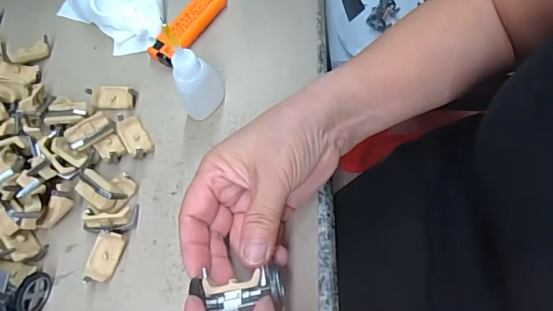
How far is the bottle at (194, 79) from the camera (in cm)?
30.1
